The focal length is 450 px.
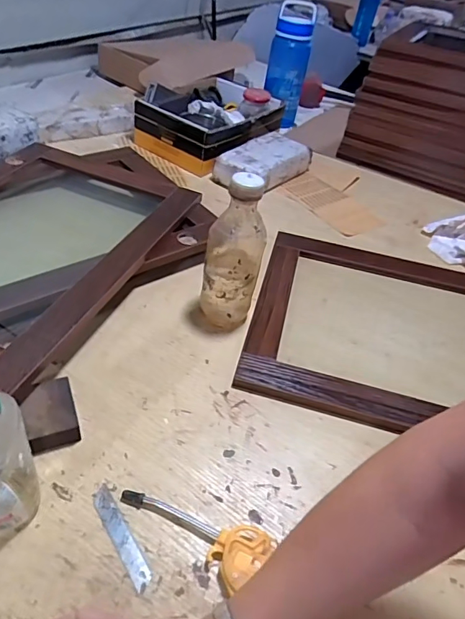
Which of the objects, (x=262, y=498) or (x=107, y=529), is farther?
(x=262, y=498)

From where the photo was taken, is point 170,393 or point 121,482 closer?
point 121,482

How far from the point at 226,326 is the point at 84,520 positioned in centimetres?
29.8

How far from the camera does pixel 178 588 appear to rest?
0.40 m

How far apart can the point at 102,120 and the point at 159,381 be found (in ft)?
2.49

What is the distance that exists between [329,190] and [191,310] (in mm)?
498

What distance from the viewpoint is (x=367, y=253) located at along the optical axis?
797mm

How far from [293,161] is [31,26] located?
1.00 metres

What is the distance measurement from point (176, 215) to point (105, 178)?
0.543 feet

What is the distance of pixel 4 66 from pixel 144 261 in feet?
3.19

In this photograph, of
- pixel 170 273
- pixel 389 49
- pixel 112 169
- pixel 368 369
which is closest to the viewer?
pixel 368 369

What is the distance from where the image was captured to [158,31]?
62.49 inches

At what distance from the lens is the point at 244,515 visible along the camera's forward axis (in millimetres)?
450

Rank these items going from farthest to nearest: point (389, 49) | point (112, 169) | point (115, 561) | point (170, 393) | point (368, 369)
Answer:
point (389, 49)
point (112, 169)
point (368, 369)
point (170, 393)
point (115, 561)

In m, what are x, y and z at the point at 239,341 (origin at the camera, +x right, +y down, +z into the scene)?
(0.010, 0.042, 0.609)

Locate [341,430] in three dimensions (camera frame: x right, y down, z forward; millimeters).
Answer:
(125, 139, 537)

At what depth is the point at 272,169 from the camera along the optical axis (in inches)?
36.23

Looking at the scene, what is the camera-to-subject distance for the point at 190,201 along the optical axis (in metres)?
0.77

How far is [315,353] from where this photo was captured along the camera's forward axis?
61.7cm

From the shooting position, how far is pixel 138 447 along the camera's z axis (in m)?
0.48

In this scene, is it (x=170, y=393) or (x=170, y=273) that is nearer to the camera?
(x=170, y=393)

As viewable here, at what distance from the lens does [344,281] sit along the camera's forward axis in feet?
2.43

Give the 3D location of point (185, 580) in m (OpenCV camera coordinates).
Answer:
(-0.041, 0.235, 0.402)
